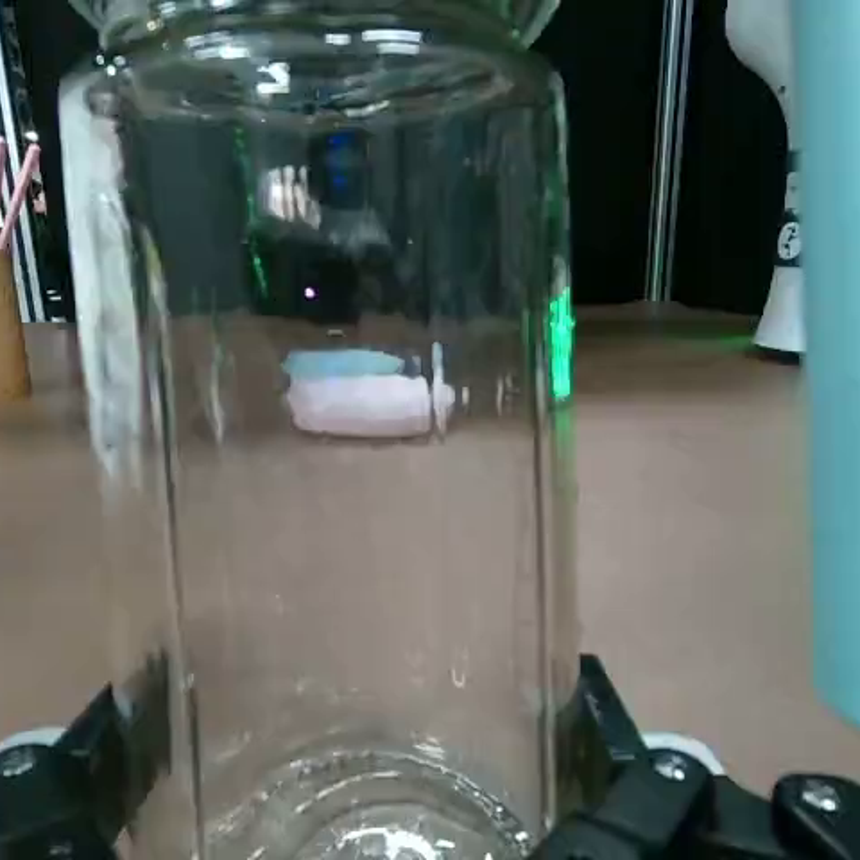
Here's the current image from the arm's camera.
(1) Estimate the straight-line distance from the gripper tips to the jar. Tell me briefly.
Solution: Distance from the fingertips to the jar: 100 mm.
